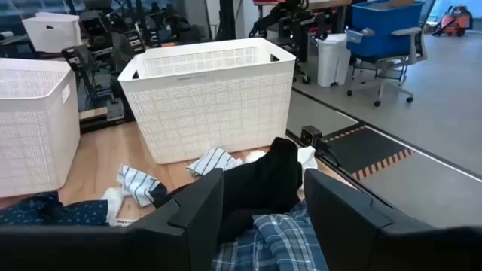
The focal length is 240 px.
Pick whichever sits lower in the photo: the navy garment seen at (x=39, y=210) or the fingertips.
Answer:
the navy garment seen at (x=39, y=210)
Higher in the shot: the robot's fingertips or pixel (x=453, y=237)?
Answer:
the robot's fingertips
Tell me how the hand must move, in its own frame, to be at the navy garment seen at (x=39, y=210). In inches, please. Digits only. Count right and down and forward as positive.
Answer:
[-12.8, 7.0, 8.4]
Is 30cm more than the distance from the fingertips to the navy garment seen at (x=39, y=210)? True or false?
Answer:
false
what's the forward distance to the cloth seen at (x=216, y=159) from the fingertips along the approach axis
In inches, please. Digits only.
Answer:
15.7
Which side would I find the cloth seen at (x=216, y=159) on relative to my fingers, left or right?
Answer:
left
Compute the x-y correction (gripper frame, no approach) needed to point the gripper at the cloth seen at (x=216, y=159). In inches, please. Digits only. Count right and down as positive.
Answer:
[-2.8, 6.9]
